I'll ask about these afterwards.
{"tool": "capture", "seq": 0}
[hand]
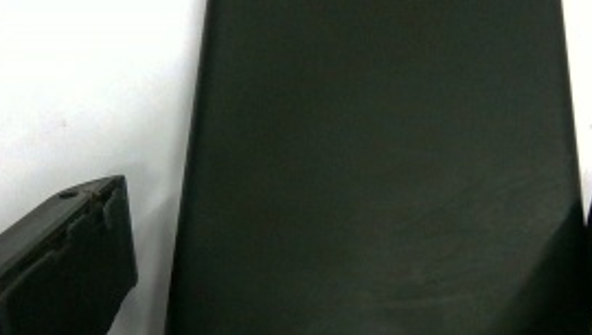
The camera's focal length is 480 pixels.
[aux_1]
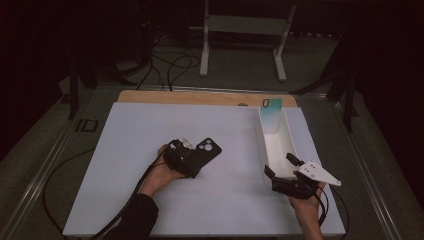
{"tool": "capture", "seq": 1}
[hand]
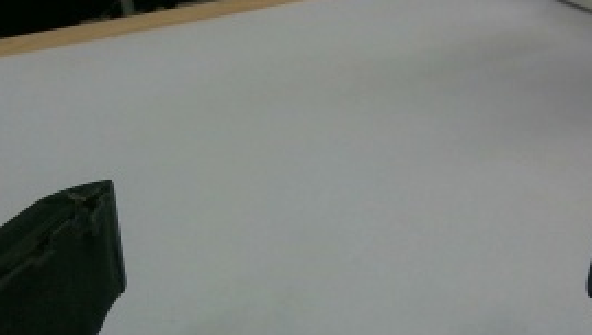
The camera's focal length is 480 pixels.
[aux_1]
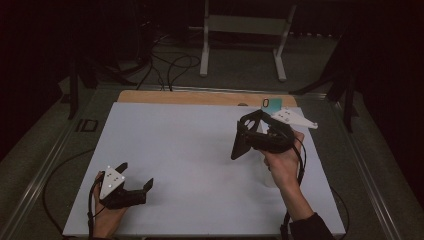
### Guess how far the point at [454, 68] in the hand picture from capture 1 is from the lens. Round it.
13 in.

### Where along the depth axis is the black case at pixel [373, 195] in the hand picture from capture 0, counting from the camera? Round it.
4 in, roughly.

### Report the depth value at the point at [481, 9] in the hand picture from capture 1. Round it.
Approximately 17 in.

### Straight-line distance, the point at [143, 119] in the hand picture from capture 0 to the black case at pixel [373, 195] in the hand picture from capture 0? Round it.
Roughly 2 in.

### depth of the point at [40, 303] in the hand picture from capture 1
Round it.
I'd say 3 in.

